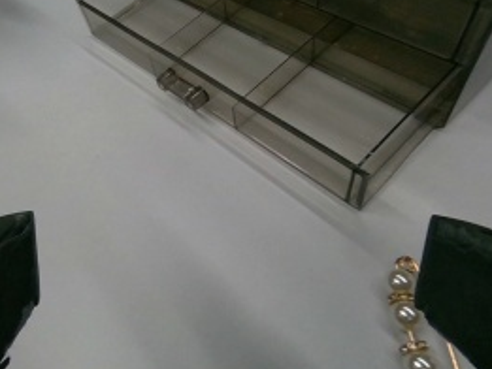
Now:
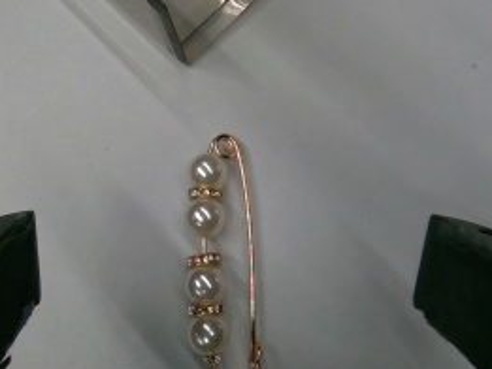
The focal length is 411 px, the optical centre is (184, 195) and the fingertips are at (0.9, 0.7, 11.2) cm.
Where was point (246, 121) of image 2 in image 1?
[413, 247]
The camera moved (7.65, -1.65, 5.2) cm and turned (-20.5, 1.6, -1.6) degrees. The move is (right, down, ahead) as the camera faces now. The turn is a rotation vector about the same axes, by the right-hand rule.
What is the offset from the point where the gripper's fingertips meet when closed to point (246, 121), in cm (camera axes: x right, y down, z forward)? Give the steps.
Match in image 1: (413, 247)
Lens distortion: small
With the camera's turn undone = (413, 247) rotated by (20.5, -1.6, 1.6) degrees = (402, 105)
Parallax in x = 402 − 246 = 156 px
Pixels from centre = 402 − 184 = 218 px
Depth = (focal length × move right − pixels from centre × move ahead) / parallax = (411 × 7.65 − 218 × 5.2) / 156 = (3144.15 − 1133.6) / 156 = 2010.55 / 156 = 12.9 cm
Right of the camera = (x − centre x) × depth / focal length = (246 − 184) × 12.9 / 411 = 1.9 cm
Down from the camera = (y − centre y) × depth / focal length = (121 − 195) × 12.9 / 411 = -2.3 cm
Offset = (right, down, depth) − fingertips = (1.9, -2.3, 12.9) − (0.9, 0.7, 11.2) = (1.0, -3.0, 1.7) cm
Between the fingers? no
